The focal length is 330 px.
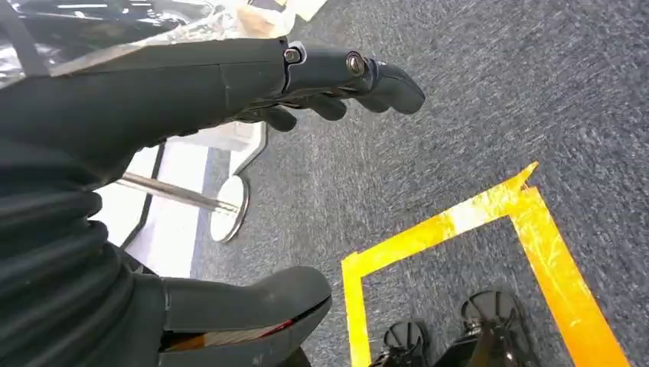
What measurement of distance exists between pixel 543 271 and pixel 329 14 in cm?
178.9

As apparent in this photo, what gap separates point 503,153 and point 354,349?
628 millimetres

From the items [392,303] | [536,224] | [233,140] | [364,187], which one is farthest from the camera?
[233,140]

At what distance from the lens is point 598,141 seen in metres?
0.646

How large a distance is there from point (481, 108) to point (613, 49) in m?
0.278

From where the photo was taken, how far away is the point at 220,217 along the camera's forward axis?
6.429 feet

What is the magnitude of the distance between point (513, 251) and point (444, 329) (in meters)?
0.221

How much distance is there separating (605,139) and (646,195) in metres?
0.131

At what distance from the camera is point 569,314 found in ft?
1.877

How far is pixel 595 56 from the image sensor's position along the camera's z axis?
0.712 meters

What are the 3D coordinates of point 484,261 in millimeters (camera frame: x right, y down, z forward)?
(348, 164, 717)

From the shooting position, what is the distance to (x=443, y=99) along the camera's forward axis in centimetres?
99.7

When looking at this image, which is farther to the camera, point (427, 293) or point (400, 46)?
point (400, 46)

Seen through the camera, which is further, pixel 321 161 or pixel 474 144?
pixel 321 161

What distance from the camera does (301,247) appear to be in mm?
1294

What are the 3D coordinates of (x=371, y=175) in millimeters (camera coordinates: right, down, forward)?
(160, -33, 1111)

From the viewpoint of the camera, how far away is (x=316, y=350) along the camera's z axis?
998 mm

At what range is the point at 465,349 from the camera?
538mm

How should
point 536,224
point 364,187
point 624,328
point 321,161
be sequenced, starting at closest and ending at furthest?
point 624,328
point 536,224
point 364,187
point 321,161

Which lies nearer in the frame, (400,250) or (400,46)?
(400,250)

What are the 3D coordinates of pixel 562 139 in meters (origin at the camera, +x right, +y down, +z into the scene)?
(0.505, -0.097, 0.697)

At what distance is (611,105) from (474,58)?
40.5cm

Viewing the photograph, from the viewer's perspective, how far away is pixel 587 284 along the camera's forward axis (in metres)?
0.572
